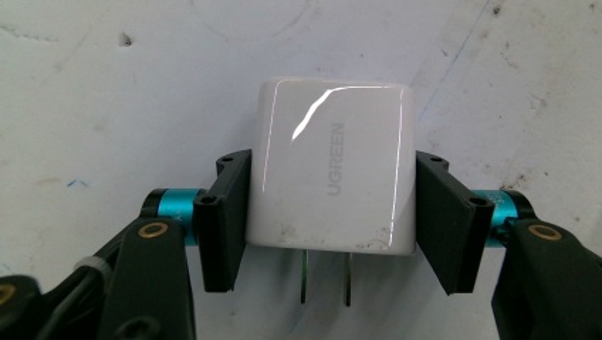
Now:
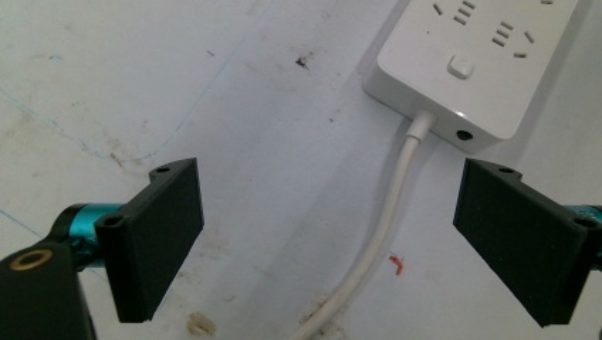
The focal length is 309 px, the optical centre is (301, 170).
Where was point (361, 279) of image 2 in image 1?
out of view
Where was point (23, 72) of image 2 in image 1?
[24, 211]
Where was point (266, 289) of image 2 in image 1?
out of view
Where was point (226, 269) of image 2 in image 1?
out of view
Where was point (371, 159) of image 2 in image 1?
out of view
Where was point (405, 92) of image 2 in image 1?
out of view
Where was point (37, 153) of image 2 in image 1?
out of view
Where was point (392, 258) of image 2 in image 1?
out of view
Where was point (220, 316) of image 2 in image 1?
out of view
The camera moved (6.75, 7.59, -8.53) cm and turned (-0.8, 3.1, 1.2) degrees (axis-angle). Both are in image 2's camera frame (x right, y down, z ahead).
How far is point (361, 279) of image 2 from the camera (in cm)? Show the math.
Match in image 1: out of view, so can't triangulate
Depth by eye ≈ 17.0 cm
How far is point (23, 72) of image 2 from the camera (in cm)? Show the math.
Match in image 1: (24, 211)
Lens distortion: small
Without the rotation = (24, 211) rotated by (0.8, -3.1, -1.2) degrees = (-6, 215)
Shift in y = 215 - 72 = 143 px
Pixels from centre = 215 - 170 = 45 px
Depth = (focal length × move down - pixels from centre × move ahead) / shift = (309 × 7.59 - 45 × (-8.53)) / 143 = (2345.31 - (-383.85)) / 143 = 2729.16 / 143 = 19.1 cm
